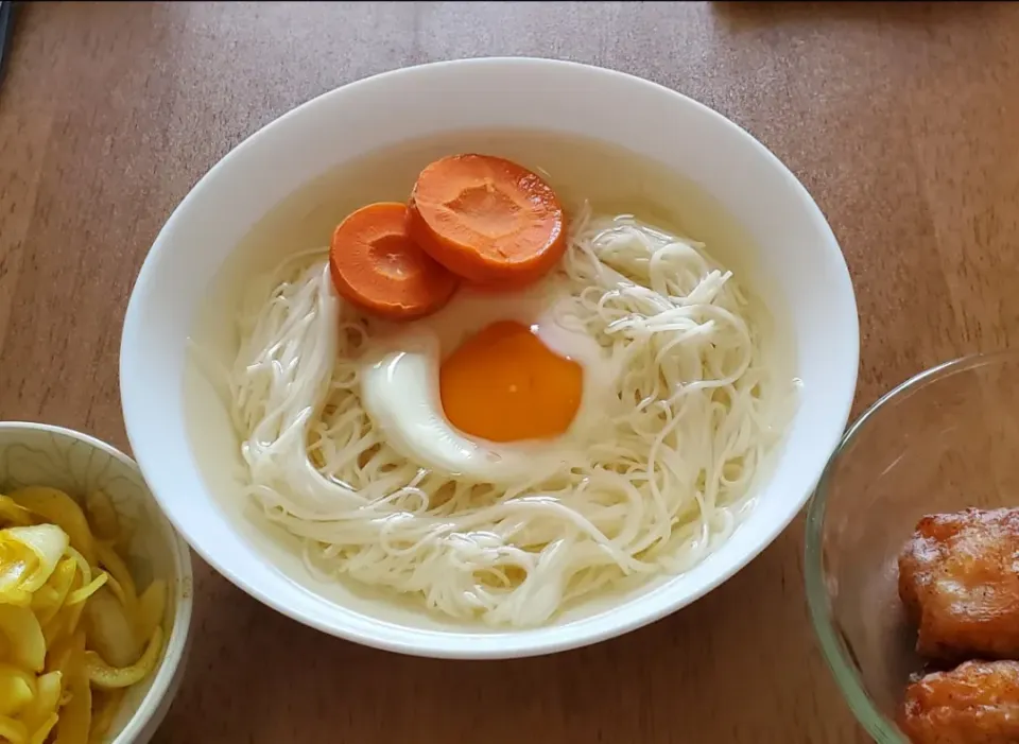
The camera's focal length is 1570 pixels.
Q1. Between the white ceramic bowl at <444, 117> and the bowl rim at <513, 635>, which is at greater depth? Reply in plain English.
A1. That's the white ceramic bowl.

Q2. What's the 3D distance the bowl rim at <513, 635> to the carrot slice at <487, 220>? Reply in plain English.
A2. roughly 0.120 metres

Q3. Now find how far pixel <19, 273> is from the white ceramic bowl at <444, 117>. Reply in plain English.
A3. I get 0.136 metres.

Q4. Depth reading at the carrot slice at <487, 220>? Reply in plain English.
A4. About 0.440 metres.

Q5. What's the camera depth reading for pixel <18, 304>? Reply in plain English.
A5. Maybe 0.465 metres.

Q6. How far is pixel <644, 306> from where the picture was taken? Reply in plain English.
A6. 0.442 metres or so.

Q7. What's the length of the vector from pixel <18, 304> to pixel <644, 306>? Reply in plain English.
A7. About 0.185 metres.

